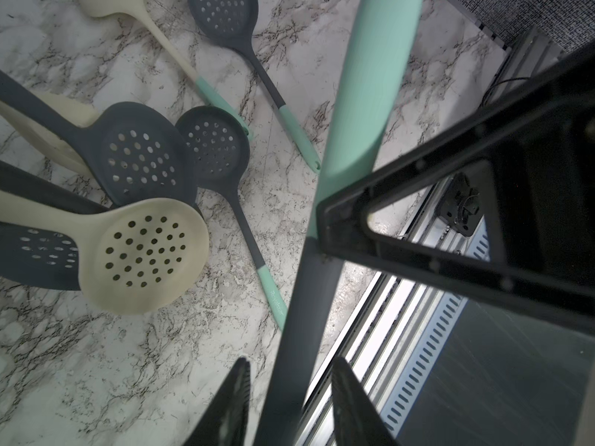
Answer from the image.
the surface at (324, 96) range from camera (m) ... 0.407
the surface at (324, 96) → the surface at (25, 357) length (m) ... 0.531
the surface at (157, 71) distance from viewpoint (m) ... 0.362
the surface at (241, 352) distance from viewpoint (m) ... 0.346
